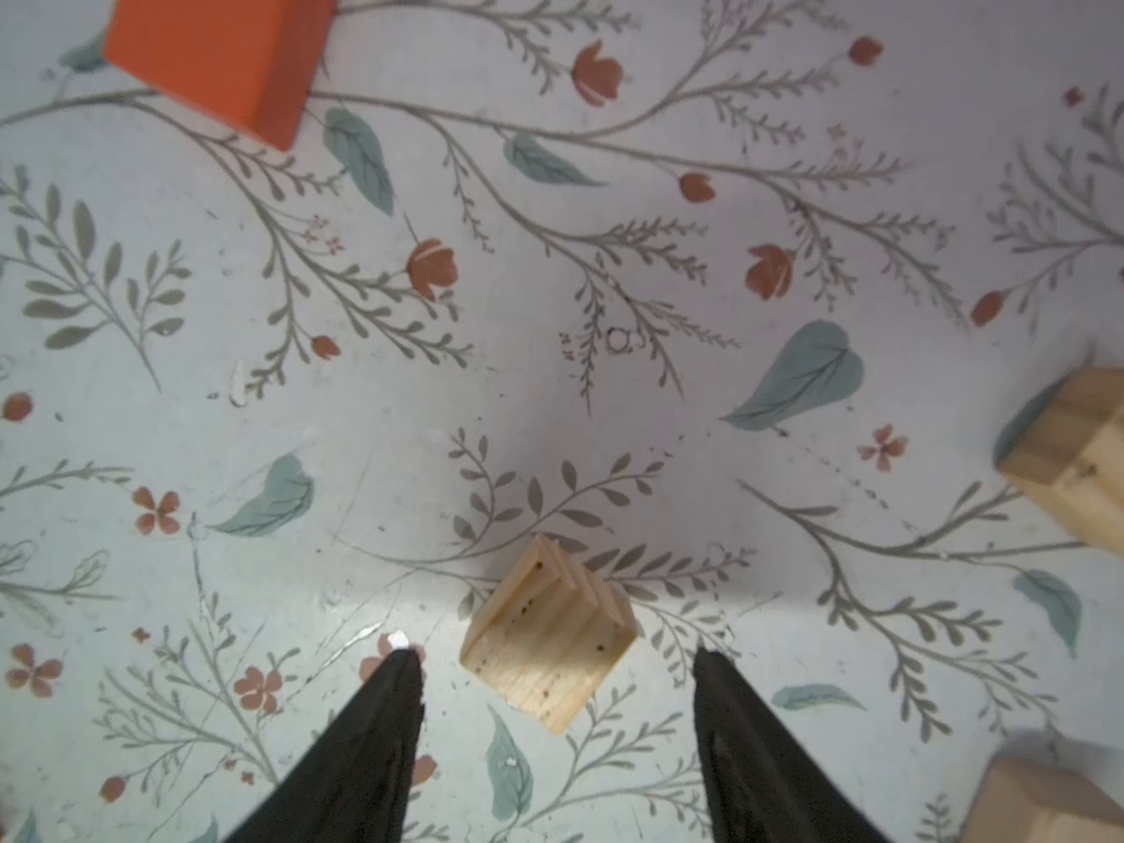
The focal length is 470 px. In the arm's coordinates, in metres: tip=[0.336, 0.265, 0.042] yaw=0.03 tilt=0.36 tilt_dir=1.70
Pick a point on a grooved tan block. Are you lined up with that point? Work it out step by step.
Grooved tan block: at (550, 636)
Going straight down, the gripper lands at: (554, 654)
Gap right in the image ≈ -0.001 m
Gap up in the image ≈ 0.004 m
Image right, in the arm's axes = (cos(yaw), sin(yaw)) = (cos(0.03), sin(0.03)) = (1.000, 0.030)
Image up, in the arm's axes = (-sin(yaw), cos(yaw)) = (-0.030, 1.000)
Move = gap right · image right + gap up · image up = -0.001 · (1.000, 0.030) + 0.004 · (-0.030, 1.000) = (-0.001, 0.004) m
Goal = tip + move = (0.336, 0.265) + (-0.001, 0.004) = (0.335, 0.269) m
Distance to move = √((-0.001)² + 0.004²) = 0.004 m
Lined up (within 0.02 m)? 0.004 < 0.02, so yes
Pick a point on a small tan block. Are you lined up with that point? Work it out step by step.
Small tan block: at (1033, 803)
Going straight down, the gripper lands at: (554, 654)
Gap right in the image ≈ 0.118 m
Gap up in the image ≈ -0.043 m
Image right, in the arm's axes = (cos(yaw), sin(yaw)) = (cos(0.03), sin(0.03)) = (1.000, 0.030)
Image up, in the arm's axes = (-sin(yaw), cos(yaw)) = (-0.030, 1.000)
Move = gap right · image right + gap up · image up = 0.118 · (1.000, 0.030) + (-0.043) · (-0.030, 1.000) = (0.119, -0.039) m
Goal = tip + move = (0.336, 0.265) + (0.119, -0.039) = (0.455, 0.226) m
Distance to move = √(0.119² + (-0.039)²) = 0.125 m
Lined up (within 0.02 m)? 0.125 ≥ 0.02, so no
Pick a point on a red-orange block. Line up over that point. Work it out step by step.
Red-orange block: at (222, 54)
Going straight down, the gripper lands at: (554, 654)
Gap right in the image ≈ -0.063 m
Gap up in the image ≈ 0.115 m
Image right, in the arm's axes = (cos(yaw), sin(yaw)) = (cos(0.03), sin(0.03)) = (1.000, 0.030)
Image up, in the arm's axes = (-sin(yaw), cos(yaw)) = (-0.030, 1.000)
Move = gap right · image right + gap up · image up = -0.063 · (1.000, 0.030) + 0.115 · (-0.030, 1.000) = (-0.066, 0.113) m
Goal = tip + move = (0.336, 0.265) + (-0.066, 0.113) = (0.270, 0.378) m
Distance to move = √((-0.066)² + 0.113²) = 0.131 m
Lined up before the move (within 0.02 m)? 0.131 ≥ 0.02, so no
